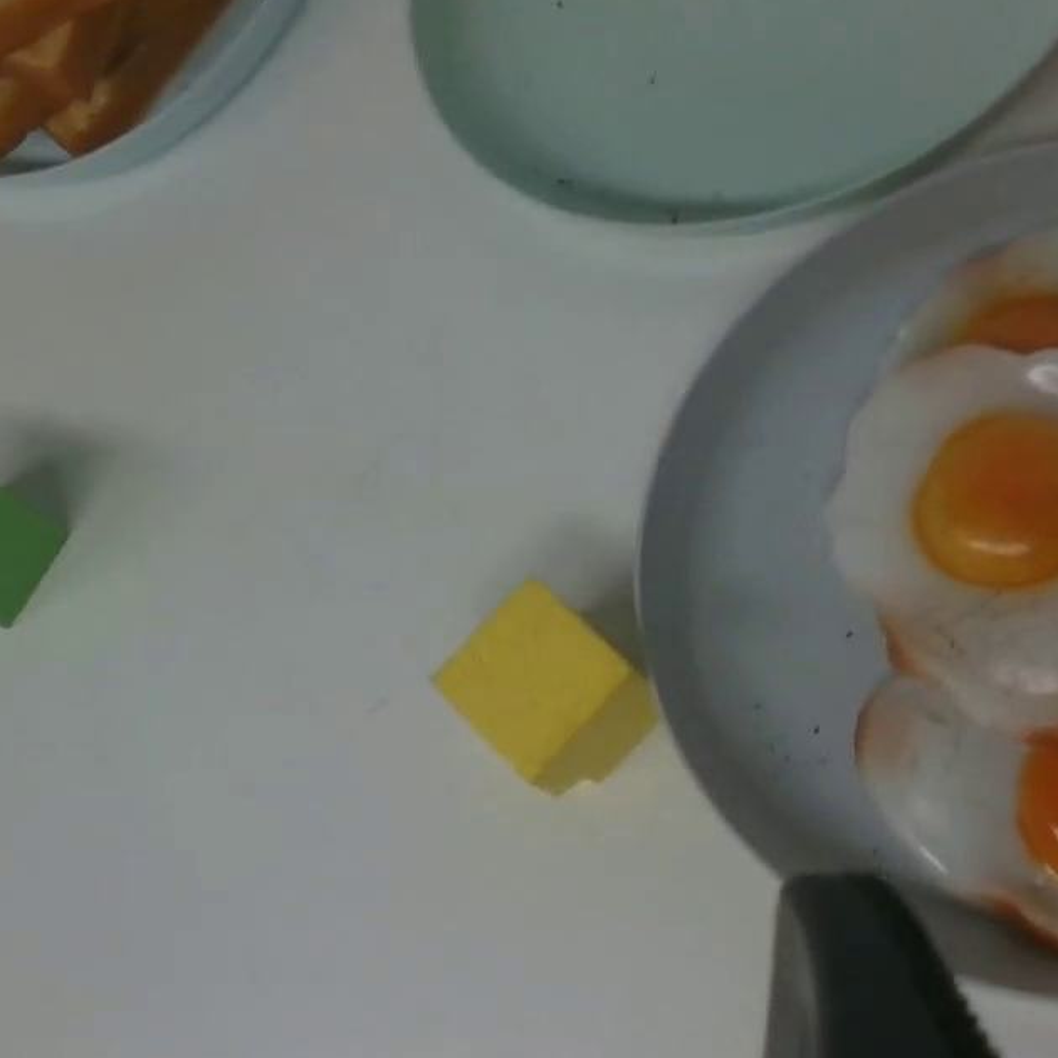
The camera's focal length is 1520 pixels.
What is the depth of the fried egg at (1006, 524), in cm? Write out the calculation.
Real size: about 8.8 cm
Edges: (965, 347), (1054, 726)
Apparent size = sqrt((1054 - 965)^2 + (726 - 347)^2) = 389 px
Depth = focal length * real size / apparent size = 1520 * 8.8 / 389 = 34.4 cm
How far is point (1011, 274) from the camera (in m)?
0.353
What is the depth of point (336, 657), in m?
0.411
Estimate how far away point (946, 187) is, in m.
0.356
